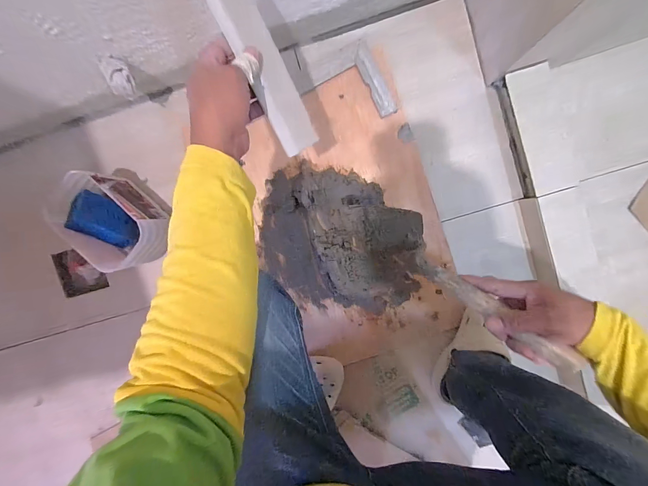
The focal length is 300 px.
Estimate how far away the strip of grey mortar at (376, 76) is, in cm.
56.6
